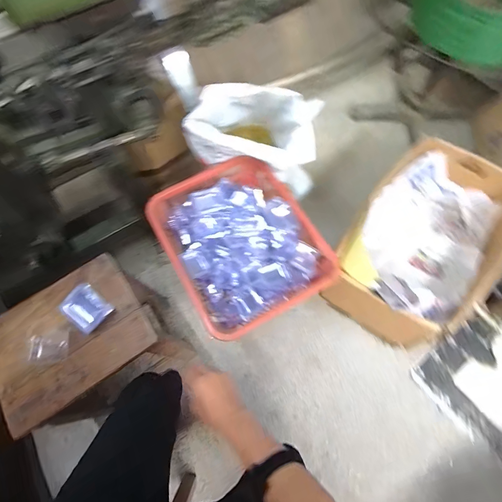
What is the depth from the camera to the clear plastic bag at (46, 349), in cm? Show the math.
Edge pixels: (28, 344), (68, 344)
Real size parallel to the image plane ~ 8.6 cm
Apparent size = 68 - 28 = 40 px
Focal length ~ 300 px
Depth = focal length * real size / apparent size = 300 * 8.6 / 40 = 64.5 cm
